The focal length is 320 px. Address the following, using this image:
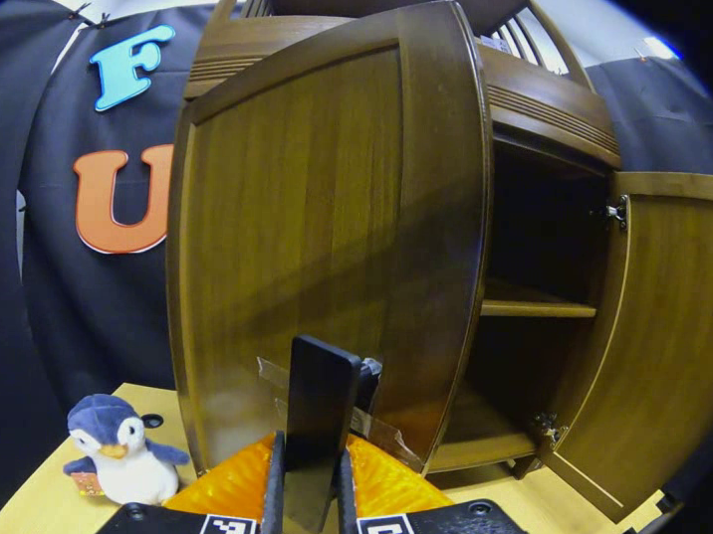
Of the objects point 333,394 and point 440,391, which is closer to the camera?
point 333,394

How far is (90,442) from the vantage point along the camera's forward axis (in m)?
0.210

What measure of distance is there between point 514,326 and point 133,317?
86.0 cm

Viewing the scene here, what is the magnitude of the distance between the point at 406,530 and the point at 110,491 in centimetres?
47.6

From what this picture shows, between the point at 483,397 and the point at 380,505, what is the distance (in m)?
0.621

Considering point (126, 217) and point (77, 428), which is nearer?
point (77, 428)

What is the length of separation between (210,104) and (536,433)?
0.674 m

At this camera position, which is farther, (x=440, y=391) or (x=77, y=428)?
(x=77, y=428)

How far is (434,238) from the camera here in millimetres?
148

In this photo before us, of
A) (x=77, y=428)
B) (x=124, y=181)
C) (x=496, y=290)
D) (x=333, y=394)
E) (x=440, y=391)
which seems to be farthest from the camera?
(x=124, y=181)

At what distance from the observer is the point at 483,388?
62.4cm

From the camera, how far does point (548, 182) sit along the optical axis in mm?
459

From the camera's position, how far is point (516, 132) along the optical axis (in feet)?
0.971

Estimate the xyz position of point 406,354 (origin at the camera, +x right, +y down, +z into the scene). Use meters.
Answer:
(0.027, 0.051, 0.158)

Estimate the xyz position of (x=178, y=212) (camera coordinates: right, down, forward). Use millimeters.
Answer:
(-163, -62, 260)

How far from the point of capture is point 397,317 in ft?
0.529

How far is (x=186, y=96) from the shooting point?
9.25 inches

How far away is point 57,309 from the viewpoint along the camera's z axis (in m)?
0.542

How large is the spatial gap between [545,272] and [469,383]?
0.353 m

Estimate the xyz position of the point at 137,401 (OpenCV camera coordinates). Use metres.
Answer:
(-0.508, 0.353, 0.555)

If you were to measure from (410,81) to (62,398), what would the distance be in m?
1.053

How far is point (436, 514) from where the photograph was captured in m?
0.064

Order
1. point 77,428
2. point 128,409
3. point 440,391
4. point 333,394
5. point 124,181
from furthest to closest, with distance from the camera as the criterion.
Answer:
point 124,181 → point 128,409 → point 77,428 → point 440,391 → point 333,394
